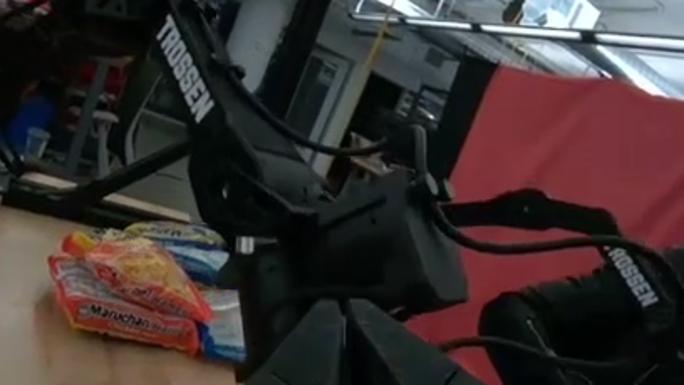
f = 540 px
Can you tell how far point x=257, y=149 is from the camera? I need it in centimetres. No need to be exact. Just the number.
32
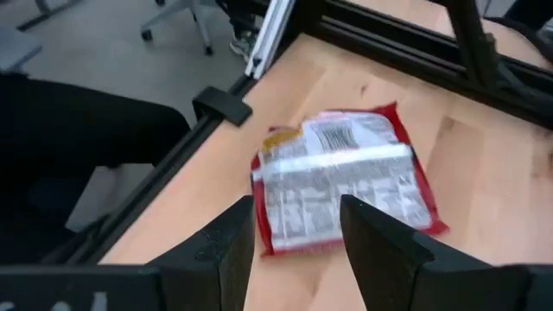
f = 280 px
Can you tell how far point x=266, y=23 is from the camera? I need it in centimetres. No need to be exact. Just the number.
31
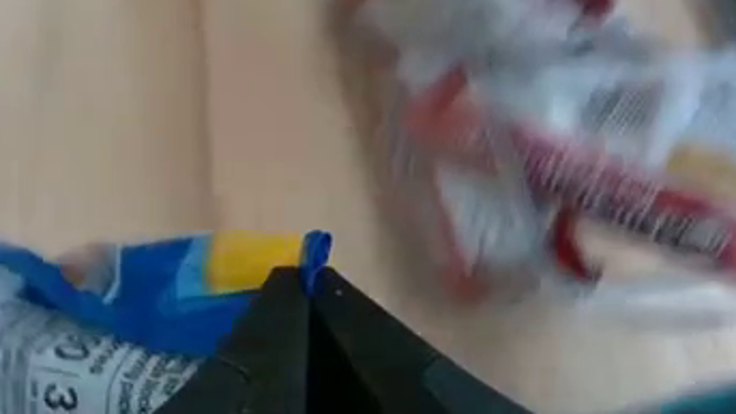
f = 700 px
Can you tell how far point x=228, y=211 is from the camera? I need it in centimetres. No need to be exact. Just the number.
30
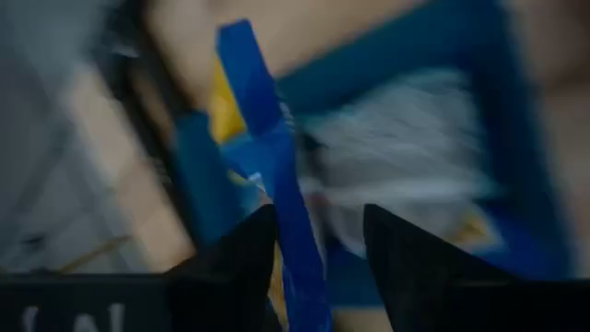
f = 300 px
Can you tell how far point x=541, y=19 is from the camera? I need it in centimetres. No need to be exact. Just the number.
13
